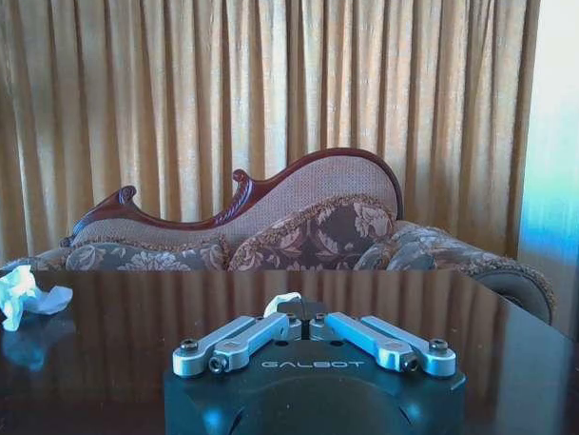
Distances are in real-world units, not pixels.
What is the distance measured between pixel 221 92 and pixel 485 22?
170.8 centimetres

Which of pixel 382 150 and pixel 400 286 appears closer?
pixel 400 286

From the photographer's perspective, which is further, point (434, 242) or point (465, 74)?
point (465, 74)

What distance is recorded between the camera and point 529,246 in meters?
2.002

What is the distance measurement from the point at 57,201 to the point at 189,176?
887 mm

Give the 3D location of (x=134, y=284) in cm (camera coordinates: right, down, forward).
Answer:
(-25.4, 10.9, 60.2)

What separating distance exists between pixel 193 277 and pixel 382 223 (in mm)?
1130

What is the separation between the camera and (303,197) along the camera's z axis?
5.846ft

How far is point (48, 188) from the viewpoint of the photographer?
2.344 metres

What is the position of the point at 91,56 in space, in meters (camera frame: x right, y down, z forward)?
(-1.205, -0.981, 2.238)

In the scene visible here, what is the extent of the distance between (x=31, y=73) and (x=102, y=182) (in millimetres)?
763

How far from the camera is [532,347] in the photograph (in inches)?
16.19

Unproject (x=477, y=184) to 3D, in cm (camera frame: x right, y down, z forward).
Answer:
(123.9, -21.9, 246.2)

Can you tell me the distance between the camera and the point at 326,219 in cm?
160.2

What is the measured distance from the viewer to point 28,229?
2333 mm

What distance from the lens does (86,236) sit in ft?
5.797

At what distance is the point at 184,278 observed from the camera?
0.632 m

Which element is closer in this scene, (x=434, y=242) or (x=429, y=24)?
(x=434, y=242)

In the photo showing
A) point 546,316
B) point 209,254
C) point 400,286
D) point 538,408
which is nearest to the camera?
point 538,408

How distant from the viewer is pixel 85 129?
2.306m

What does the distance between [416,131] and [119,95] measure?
1886 mm

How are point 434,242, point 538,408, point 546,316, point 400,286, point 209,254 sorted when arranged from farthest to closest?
point 209,254, point 434,242, point 546,316, point 400,286, point 538,408

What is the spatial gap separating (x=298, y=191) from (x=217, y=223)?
433 millimetres
